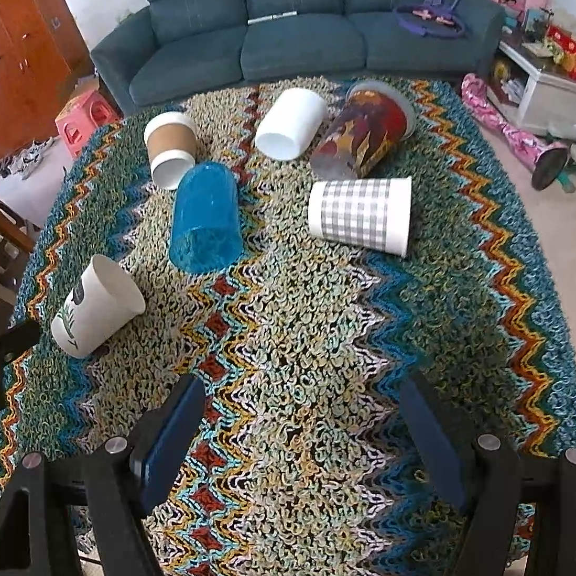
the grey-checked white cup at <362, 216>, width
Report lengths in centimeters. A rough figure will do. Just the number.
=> 6
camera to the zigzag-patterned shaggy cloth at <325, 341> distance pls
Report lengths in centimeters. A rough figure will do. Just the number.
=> 25
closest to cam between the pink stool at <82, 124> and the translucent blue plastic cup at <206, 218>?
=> translucent blue plastic cup
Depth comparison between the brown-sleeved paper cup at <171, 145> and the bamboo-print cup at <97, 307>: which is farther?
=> brown-sleeved paper cup
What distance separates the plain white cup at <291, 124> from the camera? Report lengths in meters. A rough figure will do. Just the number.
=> 0.31
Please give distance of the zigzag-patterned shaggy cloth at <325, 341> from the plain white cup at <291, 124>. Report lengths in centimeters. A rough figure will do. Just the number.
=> 23
